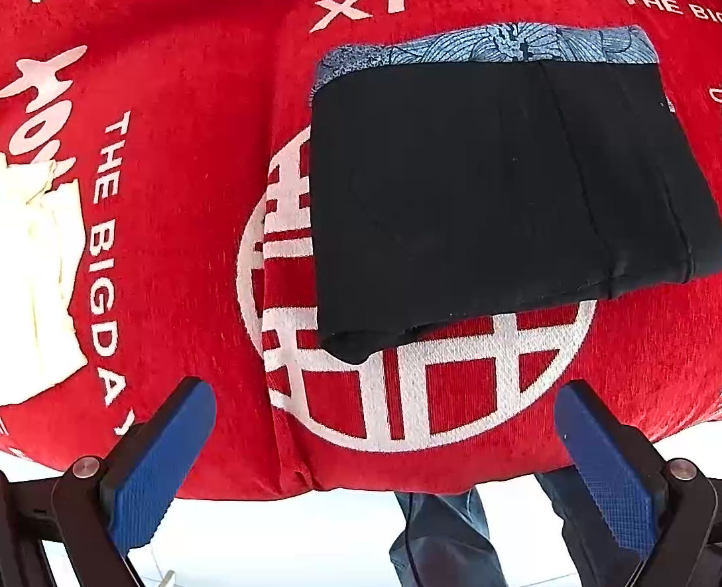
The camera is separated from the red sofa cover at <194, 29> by 37 cm.
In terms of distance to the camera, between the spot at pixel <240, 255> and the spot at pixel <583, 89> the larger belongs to the spot at pixel <240, 255>.
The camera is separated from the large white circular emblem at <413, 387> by 29 cm.
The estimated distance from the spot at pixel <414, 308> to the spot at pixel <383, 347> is 7 cm.
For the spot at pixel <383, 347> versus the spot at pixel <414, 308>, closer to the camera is the spot at pixel <414, 308>.
